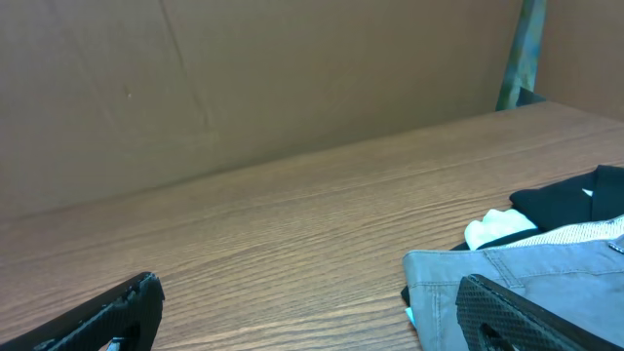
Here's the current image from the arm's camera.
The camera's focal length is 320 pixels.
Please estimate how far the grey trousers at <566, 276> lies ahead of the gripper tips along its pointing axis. 125 mm
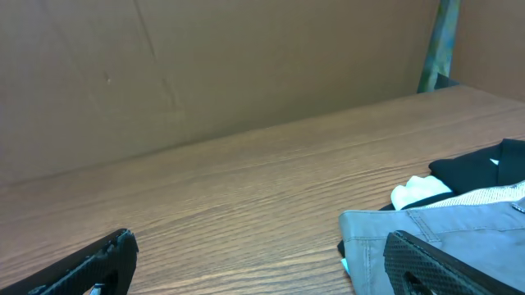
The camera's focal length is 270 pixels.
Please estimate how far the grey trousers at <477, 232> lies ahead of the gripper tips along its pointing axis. 125 mm
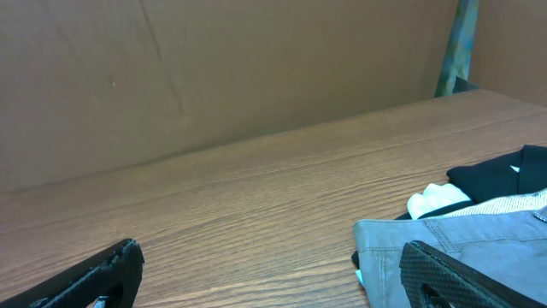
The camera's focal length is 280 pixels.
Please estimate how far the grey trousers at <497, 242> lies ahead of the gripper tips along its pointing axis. 125 mm
